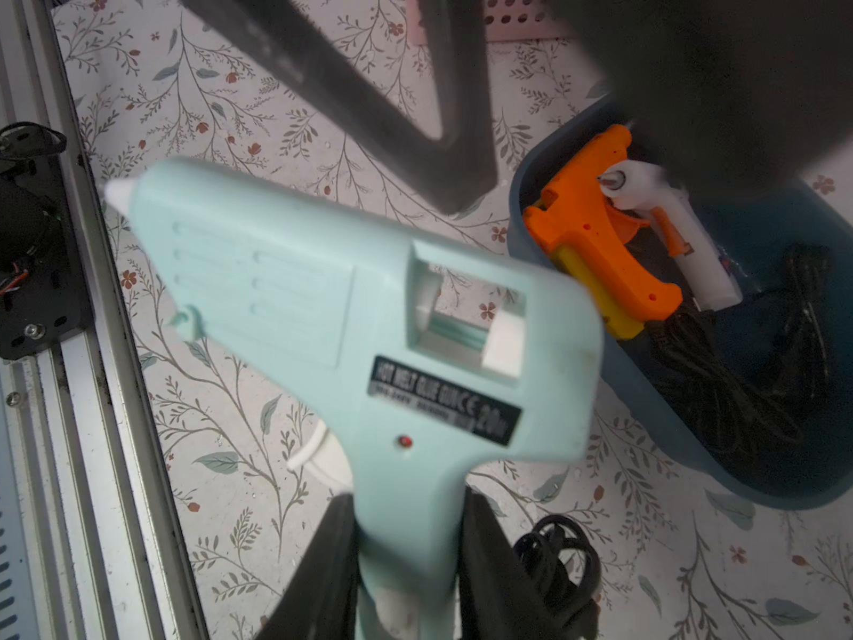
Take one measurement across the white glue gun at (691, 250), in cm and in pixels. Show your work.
Real size ≈ 13.0 cm
Endpoints: (619, 162), (735, 304)
Apparent size = √((735 − 619)² + (304 − 162)²) = 183 px
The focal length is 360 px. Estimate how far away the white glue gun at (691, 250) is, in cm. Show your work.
Depth = focal length × real size ÷ apparent size = 360 × 13.0 ÷ 183 = 25.6 cm
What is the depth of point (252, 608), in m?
0.244
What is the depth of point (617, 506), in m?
0.250
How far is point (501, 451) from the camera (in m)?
0.064
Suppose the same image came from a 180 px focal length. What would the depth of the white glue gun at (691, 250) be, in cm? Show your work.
Depth = focal length × real size ÷ apparent size = 180 × 13.0 ÷ 183 = 12.8 cm
